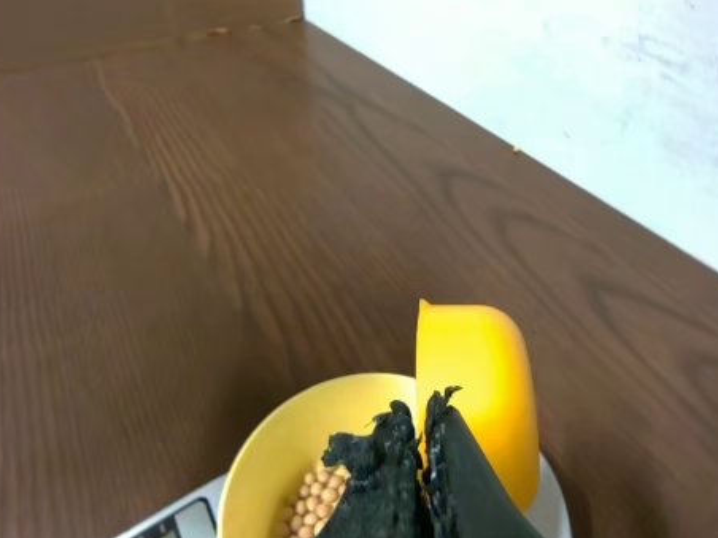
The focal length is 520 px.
please estimate depth for the spot at (146, 137)
Measure in cm. No need to be exact. Number only. Answer: 60
Estimate how far the spot at (26, 94) lies from the spot at (372, 303) in the physical scene. Measure in cm. No need to be exact. Number only. Answer: 58
In this picture, how far from the camera is the spot at (108, 102)? Measure in cm. No need to be exact. Number only. Answer: 67
How far is the spot at (264, 273) from me, looking through this camera? Measure in cm. No need to be exact. Number only. Answer: 43
